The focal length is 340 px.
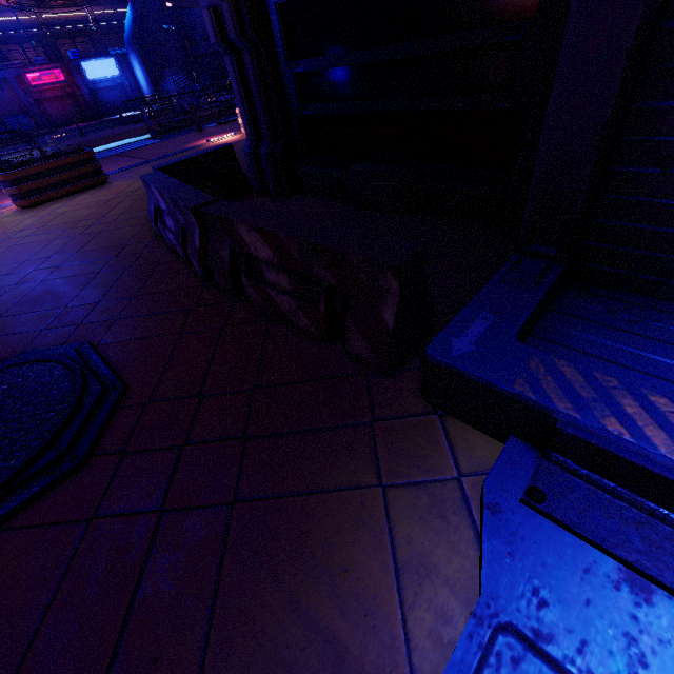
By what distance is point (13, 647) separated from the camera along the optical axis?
5.30ft

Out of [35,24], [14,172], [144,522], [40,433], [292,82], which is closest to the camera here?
[144,522]

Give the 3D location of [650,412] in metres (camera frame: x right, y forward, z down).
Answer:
(1.47, 1.59, 0.35)

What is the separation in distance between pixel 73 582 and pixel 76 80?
160 feet

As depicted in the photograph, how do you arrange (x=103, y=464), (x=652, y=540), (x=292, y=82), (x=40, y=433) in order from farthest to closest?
(x=292, y=82), (x=40, y=433), (x=103, y=464), (x=652, y=540)

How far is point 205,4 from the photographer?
5.02m

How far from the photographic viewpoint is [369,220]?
191 inches

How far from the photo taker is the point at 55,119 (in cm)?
3431

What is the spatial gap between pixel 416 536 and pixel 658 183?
2.64m

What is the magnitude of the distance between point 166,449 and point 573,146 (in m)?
3.39

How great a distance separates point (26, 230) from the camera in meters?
7.00

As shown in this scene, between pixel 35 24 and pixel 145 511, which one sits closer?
pixel 145 511

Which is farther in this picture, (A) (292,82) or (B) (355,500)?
(A) (292,82)

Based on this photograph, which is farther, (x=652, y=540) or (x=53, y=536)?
(x=53, y=536)

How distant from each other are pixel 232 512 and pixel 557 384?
194 centimetres

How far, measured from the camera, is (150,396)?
9.09 feet

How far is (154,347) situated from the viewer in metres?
3.28

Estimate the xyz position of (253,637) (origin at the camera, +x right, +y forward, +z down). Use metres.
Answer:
(-0.38, 1.51, 1.35)

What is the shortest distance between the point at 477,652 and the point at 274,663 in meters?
0.84

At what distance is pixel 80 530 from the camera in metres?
2.00

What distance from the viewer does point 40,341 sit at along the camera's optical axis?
12.0 ft

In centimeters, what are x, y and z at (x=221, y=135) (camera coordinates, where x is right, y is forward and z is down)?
(-449, 1312, -785)

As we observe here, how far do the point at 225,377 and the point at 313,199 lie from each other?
13.6ft
